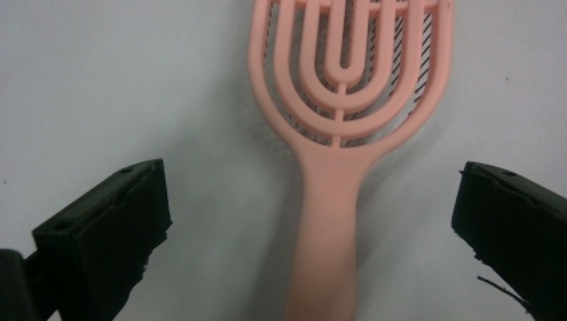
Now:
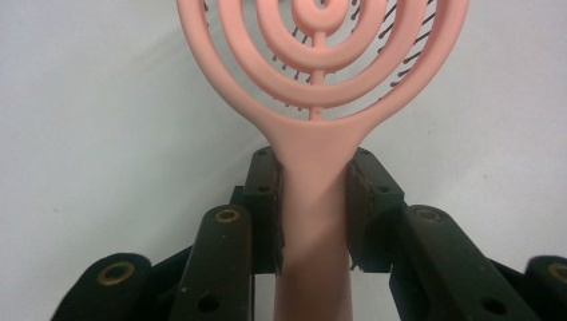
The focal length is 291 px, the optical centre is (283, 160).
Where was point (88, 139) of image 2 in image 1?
[31, 95]
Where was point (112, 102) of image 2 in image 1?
[53, 47]
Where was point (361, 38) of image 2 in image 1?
moved
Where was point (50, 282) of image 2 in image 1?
hidden
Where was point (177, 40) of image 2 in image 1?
out of view
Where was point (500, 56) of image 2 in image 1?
out of view
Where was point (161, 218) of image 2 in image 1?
hidden
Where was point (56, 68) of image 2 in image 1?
out of view
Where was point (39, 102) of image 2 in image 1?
out of view
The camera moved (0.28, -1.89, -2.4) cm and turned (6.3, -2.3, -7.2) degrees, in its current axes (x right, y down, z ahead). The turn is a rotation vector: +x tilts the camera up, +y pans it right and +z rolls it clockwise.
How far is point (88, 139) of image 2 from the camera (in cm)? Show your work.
Match in image 1: (31, 95)
Lens distortion: small
Without the rotation = (31, 95) rotated by (-6.3, 2.3, 7.2) degrees = (64, 101)
Shift in y = 101 - 139 = -38 px
Pixels from centre = 101 - 160 = -59 px
Depth = (focal length * move down - pixels from centre * move ahead) / shift = (291 * (-1.89) - (-59) * (-2.4)) / (-38) = (-549.99 - 141.6) / (-38) = -691.59 / (-38) = 18.2 cm
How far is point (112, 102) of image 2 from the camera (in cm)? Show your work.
Match in image 1: (53, 47)
Lens distortion: small
Without the rotation = (53, 47) rotated by (-6.3, 2.3, 7.2) degrees = (93, 60)
Shift in y = 60 - 102 = -42 px
Pixels from centre = 60 - 160 = -100 px
Depth = (focal length * move down - pixels from centre * move ahead) / shift = (291 * (-1.89) - (-100) * (-2.4)) / (-42) = (-549.99 - 240) / (-42) = -789.99 / (-42) = 18.8 cm
